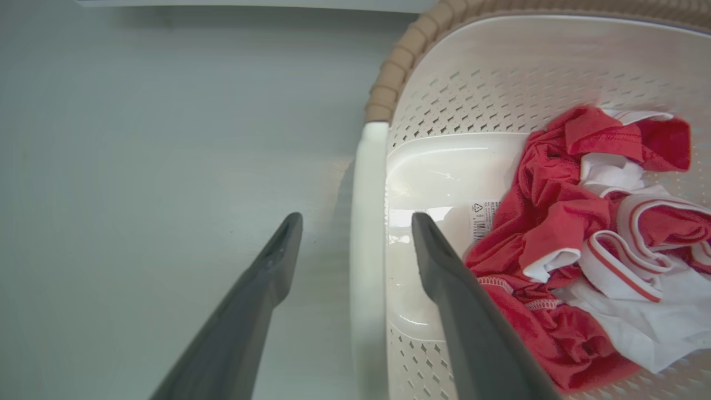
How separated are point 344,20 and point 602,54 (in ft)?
0.651

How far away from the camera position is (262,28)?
23.6cm

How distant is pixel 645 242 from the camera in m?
0.164

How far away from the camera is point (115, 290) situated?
0.706 ft

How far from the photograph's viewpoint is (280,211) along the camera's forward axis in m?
0.229

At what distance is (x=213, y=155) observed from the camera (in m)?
0.228

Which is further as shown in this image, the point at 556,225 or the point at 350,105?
the point at 350,105

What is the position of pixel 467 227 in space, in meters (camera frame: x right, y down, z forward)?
(0.083, 0.011, 0.202)

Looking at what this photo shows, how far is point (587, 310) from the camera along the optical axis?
0.172m

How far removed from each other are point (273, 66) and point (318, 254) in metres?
0.170

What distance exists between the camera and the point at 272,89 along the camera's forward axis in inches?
9.28

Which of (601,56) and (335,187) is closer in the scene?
(601,56)

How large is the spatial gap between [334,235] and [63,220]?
0.226 m

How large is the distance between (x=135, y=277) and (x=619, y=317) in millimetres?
350

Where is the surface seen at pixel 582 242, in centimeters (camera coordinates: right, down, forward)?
(13.9, 1.8, 16.2)

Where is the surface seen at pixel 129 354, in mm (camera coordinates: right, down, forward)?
(-187, 117, 215)

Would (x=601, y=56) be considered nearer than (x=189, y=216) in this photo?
Yes

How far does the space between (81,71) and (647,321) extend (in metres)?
0.441

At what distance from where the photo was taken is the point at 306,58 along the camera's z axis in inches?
9.42

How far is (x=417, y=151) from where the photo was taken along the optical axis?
0.699ft

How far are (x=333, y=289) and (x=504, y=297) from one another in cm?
13.0
